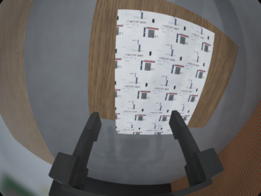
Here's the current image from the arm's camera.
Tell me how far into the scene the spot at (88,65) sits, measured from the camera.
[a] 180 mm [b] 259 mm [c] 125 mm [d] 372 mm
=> a
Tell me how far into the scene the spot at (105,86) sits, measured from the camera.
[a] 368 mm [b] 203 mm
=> b
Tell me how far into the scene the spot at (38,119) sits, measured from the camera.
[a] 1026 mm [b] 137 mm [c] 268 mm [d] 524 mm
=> c
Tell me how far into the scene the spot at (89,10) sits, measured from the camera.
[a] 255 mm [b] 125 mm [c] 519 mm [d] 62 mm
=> b
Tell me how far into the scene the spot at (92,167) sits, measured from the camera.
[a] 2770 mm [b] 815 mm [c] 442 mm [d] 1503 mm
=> c
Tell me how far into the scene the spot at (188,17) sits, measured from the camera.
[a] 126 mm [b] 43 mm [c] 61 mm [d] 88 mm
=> a
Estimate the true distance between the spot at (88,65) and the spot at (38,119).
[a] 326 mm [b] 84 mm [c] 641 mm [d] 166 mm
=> a
